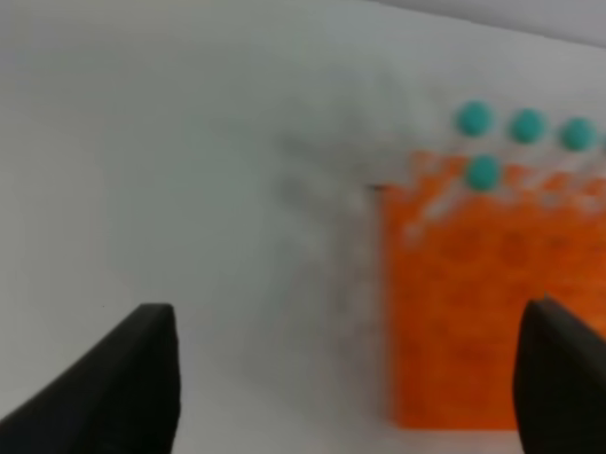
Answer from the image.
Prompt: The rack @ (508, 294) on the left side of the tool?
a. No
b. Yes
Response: a

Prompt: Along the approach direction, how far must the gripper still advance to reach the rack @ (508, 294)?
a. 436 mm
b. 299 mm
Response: b

